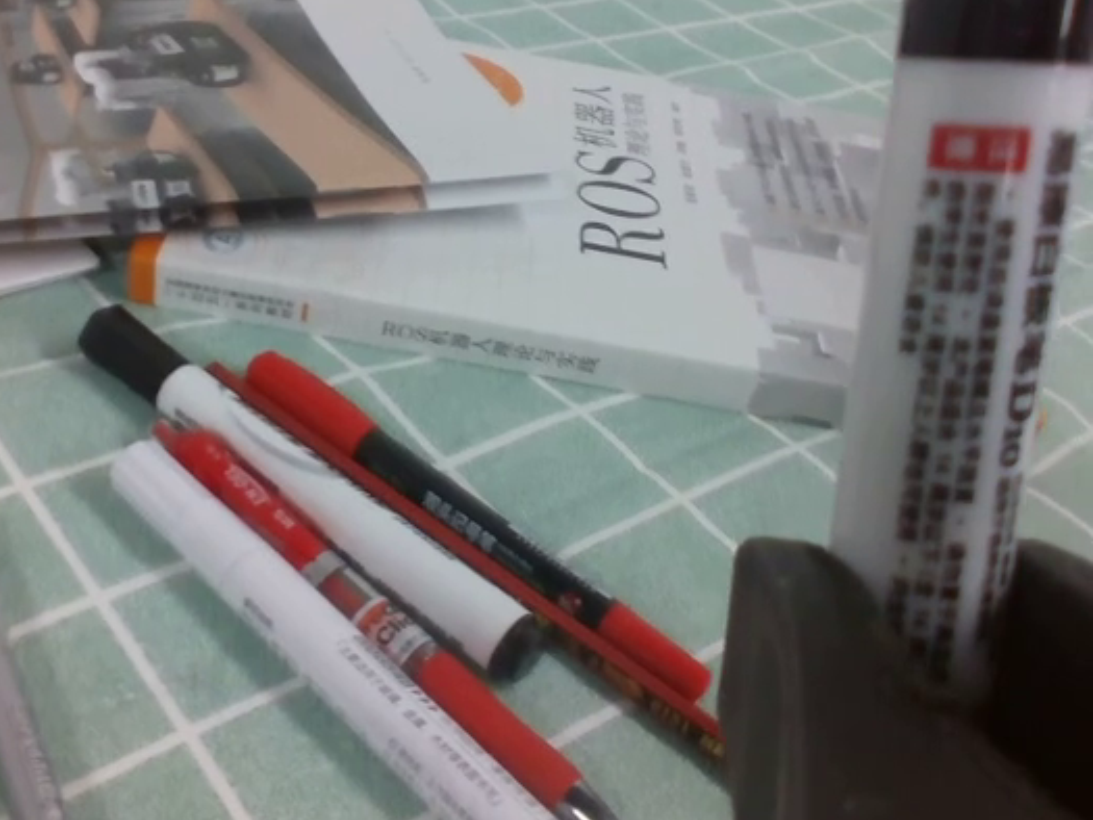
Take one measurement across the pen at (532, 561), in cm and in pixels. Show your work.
Actual size: about 14.2 cm
Edge pixels: (255, 360), (706, 688)
Size in the image = sqrt((706 - 255)^2 + (688 - 360)^2) = 558 px
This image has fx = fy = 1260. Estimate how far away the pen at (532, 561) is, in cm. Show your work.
Distance = focal length * actual size / size in the image = 1260 * 14.2 / 558 = 32.1 cm
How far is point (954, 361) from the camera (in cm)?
9.7
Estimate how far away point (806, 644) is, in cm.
9.0
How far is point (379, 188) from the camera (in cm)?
38.1
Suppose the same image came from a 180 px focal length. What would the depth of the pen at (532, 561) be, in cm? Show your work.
Distance = focal length * actual size / size in the image = 180 * 14.2 / 558 = 4.6 cm
